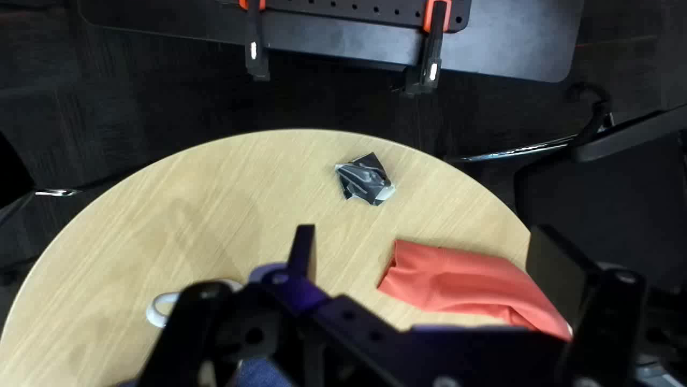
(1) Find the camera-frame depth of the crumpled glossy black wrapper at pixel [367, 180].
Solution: around 21.3 inches
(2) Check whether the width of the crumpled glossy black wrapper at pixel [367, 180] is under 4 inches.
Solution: yes
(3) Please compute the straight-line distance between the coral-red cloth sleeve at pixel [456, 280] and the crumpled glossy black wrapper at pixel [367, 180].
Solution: around 8.1 inches
